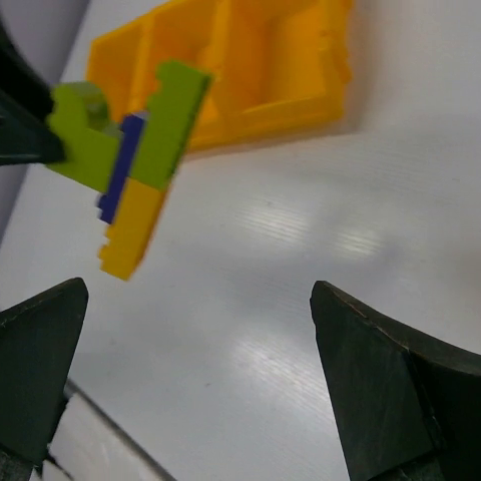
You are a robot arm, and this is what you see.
Q1. What's the horizontal direction, as seen in this image, that the lime green brick located at (x=79, y=119) should be moved to line up with the gripper?
A1. right

Q2. If the gripper stays put, must the purple-blue lego located at (x=133, y=124) move to the right to align with it?
A2. yes

Q3. Does a forward translation of 5 centimeters leave the gripper's fingertips short of the point level with the purple-blue lego located at (x=133, y=124)?
A3. yes

